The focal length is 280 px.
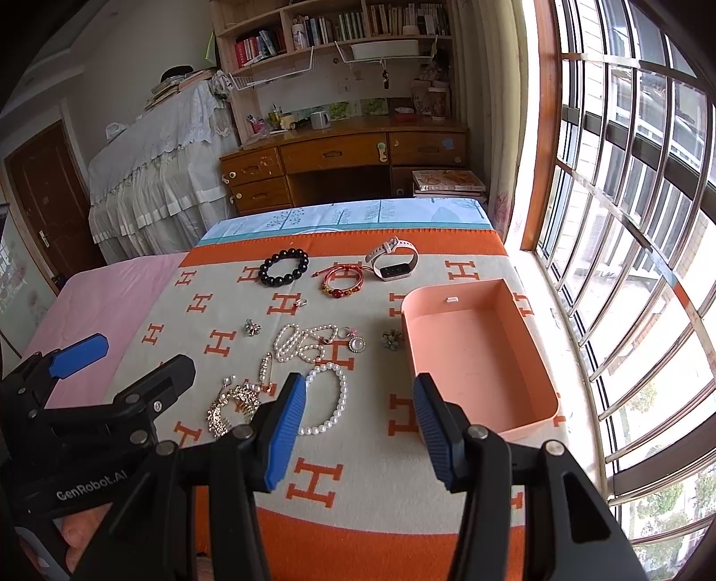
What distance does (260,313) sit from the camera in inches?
14.94

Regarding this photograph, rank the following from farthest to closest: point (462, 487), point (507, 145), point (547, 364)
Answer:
point (507, 145)
point (547, 364)
point (462, 487)

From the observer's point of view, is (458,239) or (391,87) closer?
(458,239)

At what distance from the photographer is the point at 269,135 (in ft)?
4.14

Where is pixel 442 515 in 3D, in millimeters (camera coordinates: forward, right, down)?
(178, 72, 179)

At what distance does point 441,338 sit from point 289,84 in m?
1.73

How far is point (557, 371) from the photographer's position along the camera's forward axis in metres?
0.59

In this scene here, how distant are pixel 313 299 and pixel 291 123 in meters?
1.42

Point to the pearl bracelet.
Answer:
(329, 400)

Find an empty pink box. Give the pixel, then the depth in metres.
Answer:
(479,353), 0.285 metres

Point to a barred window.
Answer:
[627, 224]

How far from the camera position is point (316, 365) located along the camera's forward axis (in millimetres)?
308

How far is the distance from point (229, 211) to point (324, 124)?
28.42 inches

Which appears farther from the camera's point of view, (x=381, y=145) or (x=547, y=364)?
(x=381, y=145)

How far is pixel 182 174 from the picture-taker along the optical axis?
1090mm

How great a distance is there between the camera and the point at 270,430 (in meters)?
0.08

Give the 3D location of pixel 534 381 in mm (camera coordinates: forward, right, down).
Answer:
(228, 178, 75)

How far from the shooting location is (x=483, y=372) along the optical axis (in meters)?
0.27

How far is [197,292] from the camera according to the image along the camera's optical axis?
1.450 ft

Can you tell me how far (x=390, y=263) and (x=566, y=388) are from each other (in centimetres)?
58.8
